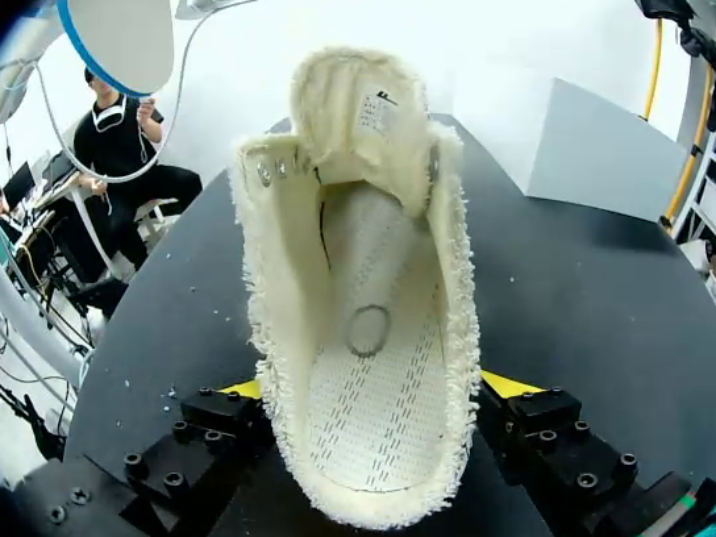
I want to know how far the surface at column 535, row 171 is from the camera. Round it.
That's 24 cm.
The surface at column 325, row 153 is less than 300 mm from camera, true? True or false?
True
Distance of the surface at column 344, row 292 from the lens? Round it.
I'd say 15 cm.
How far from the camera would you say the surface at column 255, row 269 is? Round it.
The surface at column 255, row 269 sits about 9 cm away.
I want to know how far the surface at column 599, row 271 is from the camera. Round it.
About 17 cm.
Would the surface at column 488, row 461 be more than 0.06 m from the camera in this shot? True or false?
True
